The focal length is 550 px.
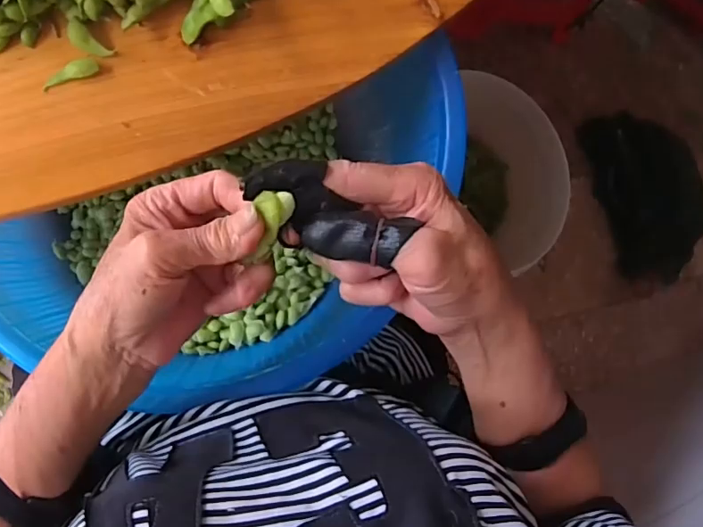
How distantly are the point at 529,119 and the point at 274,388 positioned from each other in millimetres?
639

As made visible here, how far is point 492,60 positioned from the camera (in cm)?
114.7

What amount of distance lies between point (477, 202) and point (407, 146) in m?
0.62

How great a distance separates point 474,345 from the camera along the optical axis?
29.9 cm

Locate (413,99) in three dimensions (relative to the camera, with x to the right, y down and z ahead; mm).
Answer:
(50, -118, 390)

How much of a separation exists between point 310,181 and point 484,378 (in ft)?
0.51

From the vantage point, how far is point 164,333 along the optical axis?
269 millimetres

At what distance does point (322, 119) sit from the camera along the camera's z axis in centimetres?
48.3

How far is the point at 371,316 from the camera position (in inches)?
13.31

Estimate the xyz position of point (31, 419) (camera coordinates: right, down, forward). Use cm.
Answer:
(-17.0, 8.7, 25.2)

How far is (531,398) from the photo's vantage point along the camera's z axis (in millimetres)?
310

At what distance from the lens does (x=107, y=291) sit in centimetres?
24.3

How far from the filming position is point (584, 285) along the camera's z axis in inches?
47.20

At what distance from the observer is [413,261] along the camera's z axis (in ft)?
0.83

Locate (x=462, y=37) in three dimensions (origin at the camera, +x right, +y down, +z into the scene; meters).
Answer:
(0.268, -0.488, 1.128)
